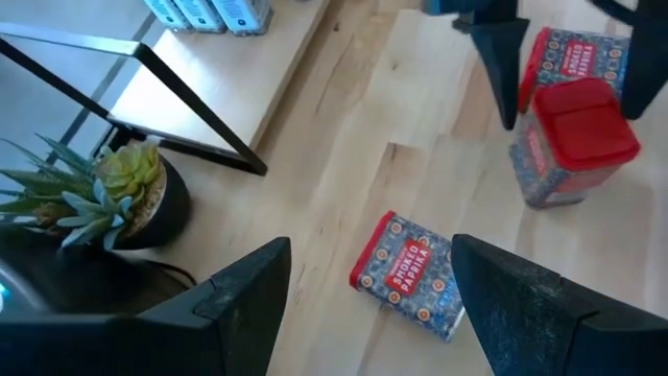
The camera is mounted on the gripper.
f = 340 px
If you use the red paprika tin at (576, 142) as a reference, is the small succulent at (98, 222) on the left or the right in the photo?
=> Left
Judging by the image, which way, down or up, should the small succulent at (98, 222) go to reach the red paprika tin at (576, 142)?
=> Up
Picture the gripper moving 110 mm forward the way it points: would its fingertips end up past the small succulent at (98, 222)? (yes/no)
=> No
